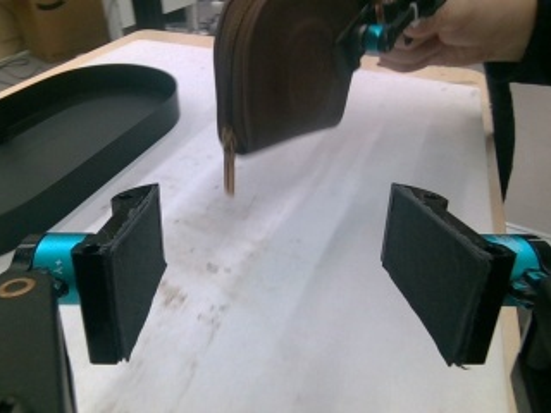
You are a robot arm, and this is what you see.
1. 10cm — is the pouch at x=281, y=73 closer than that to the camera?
no
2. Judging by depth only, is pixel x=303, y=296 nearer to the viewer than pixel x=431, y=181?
yes
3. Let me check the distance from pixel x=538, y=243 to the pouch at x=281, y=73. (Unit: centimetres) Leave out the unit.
14.9
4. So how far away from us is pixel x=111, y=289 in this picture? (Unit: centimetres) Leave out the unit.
7.4
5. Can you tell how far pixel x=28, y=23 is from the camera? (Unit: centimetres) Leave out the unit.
211.7
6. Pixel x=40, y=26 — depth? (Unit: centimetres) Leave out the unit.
207.2
